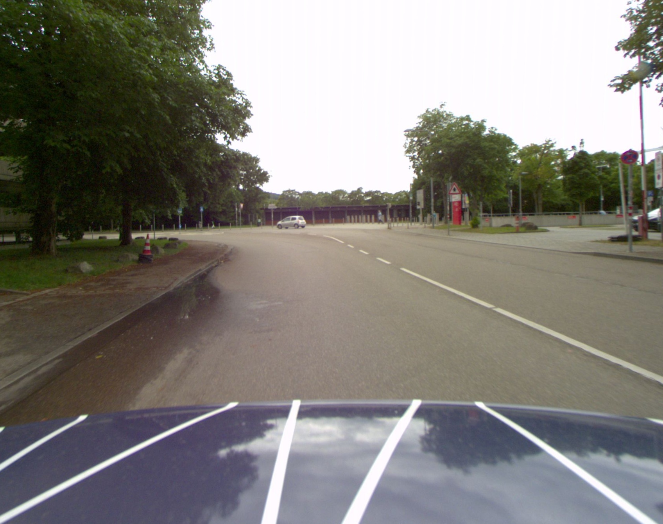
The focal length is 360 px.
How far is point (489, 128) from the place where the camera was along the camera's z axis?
2463 centimetres

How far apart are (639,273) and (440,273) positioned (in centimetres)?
449

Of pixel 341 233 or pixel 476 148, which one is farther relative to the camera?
pixel 341 233

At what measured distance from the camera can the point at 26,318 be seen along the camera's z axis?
5.77 m

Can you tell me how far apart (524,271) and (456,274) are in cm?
184

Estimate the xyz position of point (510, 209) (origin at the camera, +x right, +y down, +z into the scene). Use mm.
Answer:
(31397, -9757, 66125)

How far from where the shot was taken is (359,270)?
11060 mm

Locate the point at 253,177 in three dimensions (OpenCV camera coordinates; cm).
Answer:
(-1548, -1653, 6670)

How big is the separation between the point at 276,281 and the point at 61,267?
6.74 m

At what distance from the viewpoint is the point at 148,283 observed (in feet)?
29.8

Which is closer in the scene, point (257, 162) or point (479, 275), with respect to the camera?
point (479, 275)

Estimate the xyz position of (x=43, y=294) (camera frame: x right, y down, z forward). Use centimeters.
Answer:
(-639, 73, 739)

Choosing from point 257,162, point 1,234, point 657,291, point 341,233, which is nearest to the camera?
point 657,291

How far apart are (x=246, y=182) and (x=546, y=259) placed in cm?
5300

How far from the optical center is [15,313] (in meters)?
6.09

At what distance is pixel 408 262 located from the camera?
12.2 m

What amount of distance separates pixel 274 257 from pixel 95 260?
6.86 metres

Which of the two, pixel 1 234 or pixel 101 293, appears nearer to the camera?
pixel 101 293

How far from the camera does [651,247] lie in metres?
12.9

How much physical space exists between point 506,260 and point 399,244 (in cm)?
665

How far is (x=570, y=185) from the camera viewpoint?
31.1 meters

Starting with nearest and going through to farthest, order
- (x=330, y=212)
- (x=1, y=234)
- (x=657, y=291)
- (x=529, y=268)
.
(x=657, y=291), (x=529, y=268), (x=1, y=234), (x=330, y=212)

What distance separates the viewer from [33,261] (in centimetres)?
1060
